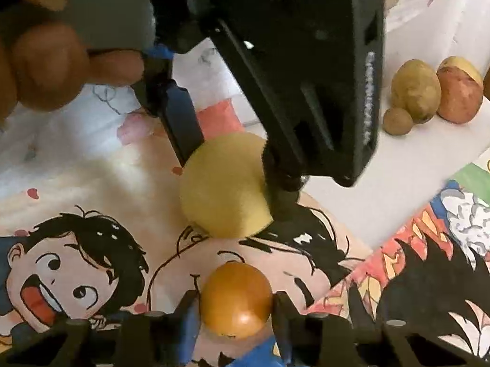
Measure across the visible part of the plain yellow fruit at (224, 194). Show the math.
Physical size ≈ 5.2 cm
Endpoints: (219, 136), (228, 237)
Size in pixels = √((228 - 219)² + (237 - 136)²) = 101 px
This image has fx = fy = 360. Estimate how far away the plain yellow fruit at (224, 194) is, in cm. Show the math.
Distance from the camera = focal length × physical size / size in pixels = 360 × 5.2 / 101 = 18.5 cm
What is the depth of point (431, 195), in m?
0.25
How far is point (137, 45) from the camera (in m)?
0.09
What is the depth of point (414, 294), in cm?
18.6
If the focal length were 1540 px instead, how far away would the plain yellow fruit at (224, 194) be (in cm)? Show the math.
Distance from the camera = focal length × physical size / size in pixels = 1540 × 5.2 / 101 = 79.3 cm
